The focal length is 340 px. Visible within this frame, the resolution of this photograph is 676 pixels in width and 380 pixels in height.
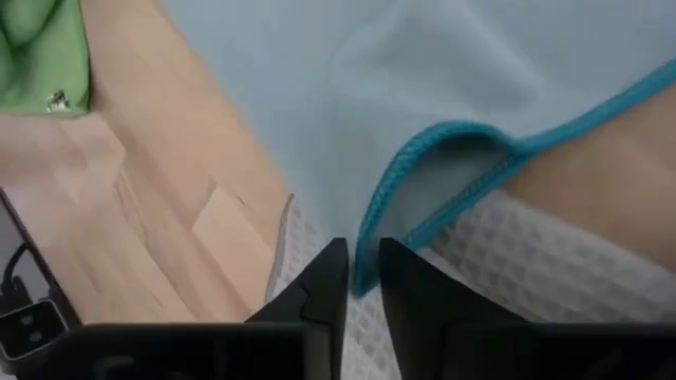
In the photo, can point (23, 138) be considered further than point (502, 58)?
Yes

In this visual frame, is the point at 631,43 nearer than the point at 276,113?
Yes

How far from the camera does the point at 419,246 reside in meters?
0.121

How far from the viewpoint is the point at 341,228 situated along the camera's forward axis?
0.151 metres

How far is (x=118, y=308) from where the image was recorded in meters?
0.277

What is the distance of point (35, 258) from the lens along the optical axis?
340mm

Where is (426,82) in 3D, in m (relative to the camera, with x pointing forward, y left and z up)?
(0.129, -0.035, 0.041)

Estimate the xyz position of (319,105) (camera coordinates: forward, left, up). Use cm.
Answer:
(15.3, 0.6, 3.9)

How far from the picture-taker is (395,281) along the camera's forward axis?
86 mm

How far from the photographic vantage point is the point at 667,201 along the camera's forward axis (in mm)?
100

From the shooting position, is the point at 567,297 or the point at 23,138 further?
the point at 23,138

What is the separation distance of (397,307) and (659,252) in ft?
0.277

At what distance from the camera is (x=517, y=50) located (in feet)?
0.371

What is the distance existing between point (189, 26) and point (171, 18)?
1.6 centimetres

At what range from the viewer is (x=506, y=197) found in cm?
11.4

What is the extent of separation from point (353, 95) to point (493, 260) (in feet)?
0.274

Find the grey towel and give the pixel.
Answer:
[496, 276]

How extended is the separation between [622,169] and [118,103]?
0.274 m
